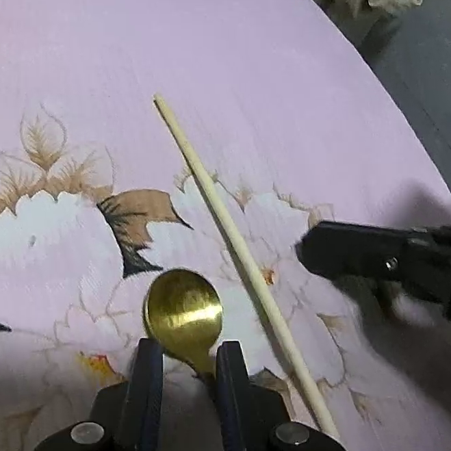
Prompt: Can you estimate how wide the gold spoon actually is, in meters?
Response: 0.025

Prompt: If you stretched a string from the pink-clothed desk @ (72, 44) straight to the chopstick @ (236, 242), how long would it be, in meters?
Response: 0.129

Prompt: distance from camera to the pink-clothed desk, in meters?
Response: 0.188

